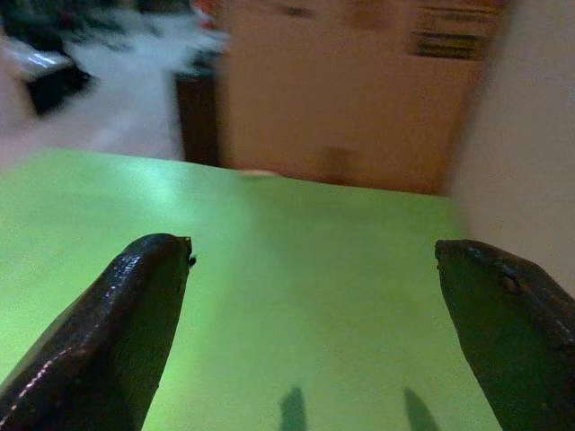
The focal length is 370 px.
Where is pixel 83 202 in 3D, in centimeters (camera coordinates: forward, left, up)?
(44.5, 25.6, 1.5)

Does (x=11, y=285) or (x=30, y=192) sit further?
(x=30, y=192)

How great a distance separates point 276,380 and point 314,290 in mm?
101

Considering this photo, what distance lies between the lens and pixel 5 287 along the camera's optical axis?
324mm

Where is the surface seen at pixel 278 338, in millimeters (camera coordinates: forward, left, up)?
(300, 9, -104)

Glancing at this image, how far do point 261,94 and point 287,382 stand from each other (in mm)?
352

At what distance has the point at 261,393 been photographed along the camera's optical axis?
260 mm

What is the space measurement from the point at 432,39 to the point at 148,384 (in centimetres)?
45.2

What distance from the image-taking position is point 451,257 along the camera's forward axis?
0.093m

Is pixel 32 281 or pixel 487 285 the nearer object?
pixel 487 285

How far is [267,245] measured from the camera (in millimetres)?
402

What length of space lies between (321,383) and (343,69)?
0.352 meters

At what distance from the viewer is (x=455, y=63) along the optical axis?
1.377 feet

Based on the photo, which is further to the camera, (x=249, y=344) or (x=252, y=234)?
(x=252, y=234)

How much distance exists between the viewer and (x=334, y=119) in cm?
47.9

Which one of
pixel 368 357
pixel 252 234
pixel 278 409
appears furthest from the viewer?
pixel 252 234

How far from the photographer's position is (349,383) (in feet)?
0.889

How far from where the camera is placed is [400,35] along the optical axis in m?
0.411

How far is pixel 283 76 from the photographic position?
1.501 ft

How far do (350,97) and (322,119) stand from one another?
1.83 inches

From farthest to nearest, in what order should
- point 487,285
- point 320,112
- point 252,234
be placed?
point 320,112 → point 252,234 → point 487,285

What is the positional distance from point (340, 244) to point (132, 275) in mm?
354

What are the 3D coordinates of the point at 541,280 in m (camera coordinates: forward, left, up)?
(0.070, -0.049, -0.013)
